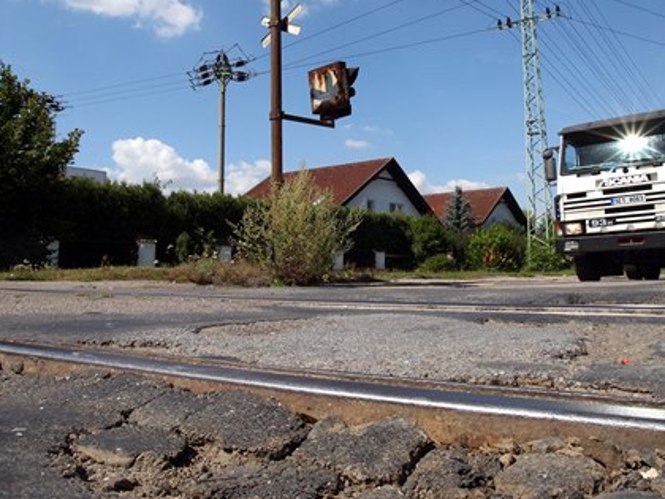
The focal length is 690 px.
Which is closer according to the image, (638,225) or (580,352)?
(580,352)

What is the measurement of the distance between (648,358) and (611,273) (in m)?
10.2

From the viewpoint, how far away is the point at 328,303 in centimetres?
688

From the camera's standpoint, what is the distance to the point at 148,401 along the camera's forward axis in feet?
8.34

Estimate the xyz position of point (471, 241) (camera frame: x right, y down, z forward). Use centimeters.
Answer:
(610, -35, 3029)

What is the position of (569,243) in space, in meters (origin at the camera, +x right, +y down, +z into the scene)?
(3.98, -0.11, 11.55)

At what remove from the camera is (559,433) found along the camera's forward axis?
194 cm

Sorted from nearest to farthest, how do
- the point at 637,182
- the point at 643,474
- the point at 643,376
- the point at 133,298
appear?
the point at 643,474, the point at 643,376, the point at 133,298, the point at 637,182

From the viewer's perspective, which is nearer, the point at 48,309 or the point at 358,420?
the point at 358,420

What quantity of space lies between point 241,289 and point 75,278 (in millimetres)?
5193

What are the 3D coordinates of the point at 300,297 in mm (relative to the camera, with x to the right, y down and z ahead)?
(-376, 551, 7978)

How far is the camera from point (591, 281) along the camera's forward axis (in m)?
12.1

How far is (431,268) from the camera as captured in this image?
91.1 feet

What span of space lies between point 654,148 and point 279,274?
6455 millimetres

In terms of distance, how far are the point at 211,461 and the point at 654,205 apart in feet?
33.9

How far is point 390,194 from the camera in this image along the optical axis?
41.3 metres

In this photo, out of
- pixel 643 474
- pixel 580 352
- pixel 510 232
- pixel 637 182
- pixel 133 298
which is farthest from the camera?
pixel 510 232

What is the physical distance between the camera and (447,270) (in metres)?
28.6

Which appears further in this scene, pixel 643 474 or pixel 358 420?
pixel 358 420

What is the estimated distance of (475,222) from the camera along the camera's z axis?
45.0m

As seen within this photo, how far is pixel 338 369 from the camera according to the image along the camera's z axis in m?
3.05

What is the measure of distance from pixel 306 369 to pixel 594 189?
31.1 feet

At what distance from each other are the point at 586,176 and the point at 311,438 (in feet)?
34.1
